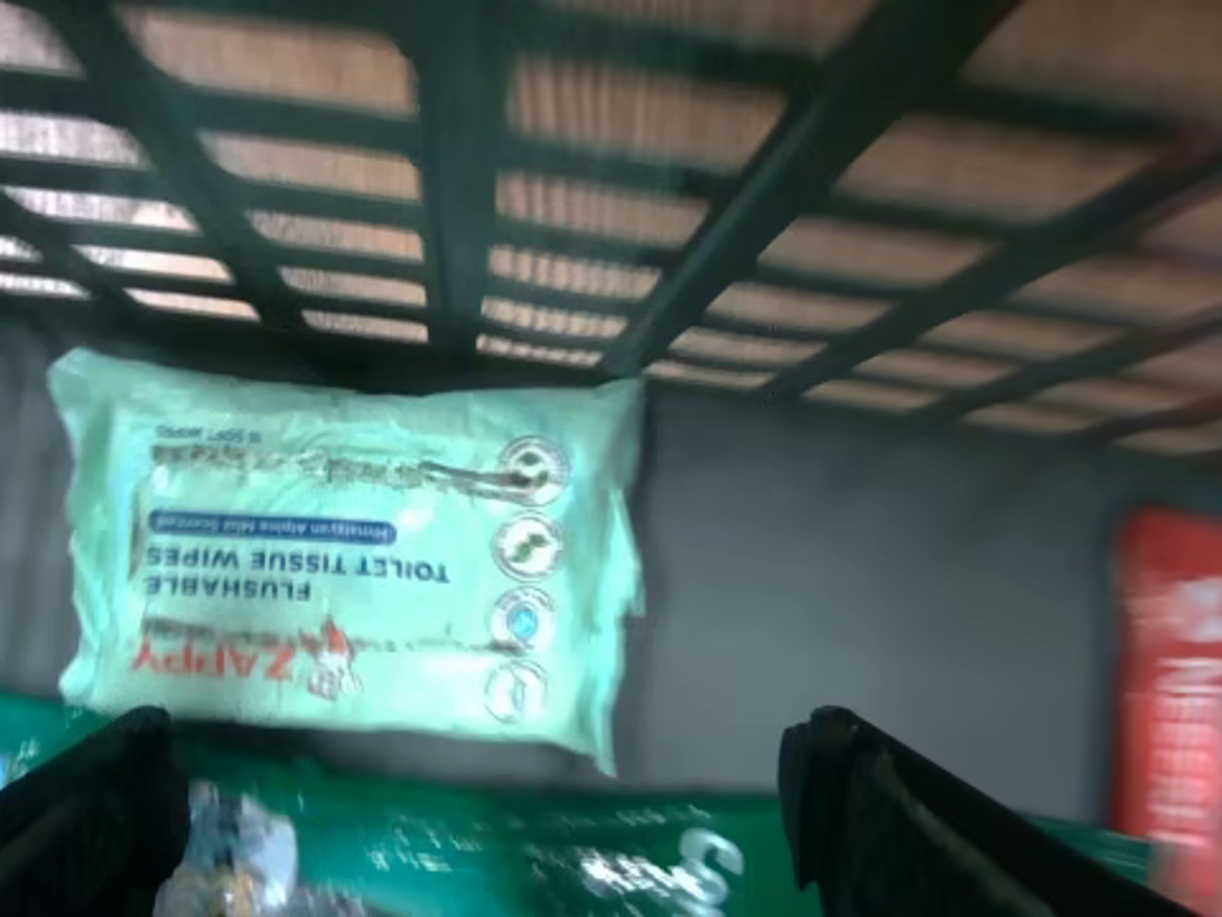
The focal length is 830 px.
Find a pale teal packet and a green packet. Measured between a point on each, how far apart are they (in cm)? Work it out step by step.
Pale teal packet: at (355, 551), depth ≈ 17.1 cm
Green packet: at (418, 849), depth ≈ 17.4 cm
Difference in the image plane ≈ 6.5 cm
Depth difference = 17.4 − 17.1 = 0.3 cm
Total distance = √(difference in the image plane² + depth difference²) = √(6.5² + 0.3²) = 6.5 cm
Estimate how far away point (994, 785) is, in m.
0.198
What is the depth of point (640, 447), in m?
0.192
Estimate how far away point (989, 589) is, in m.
0.199
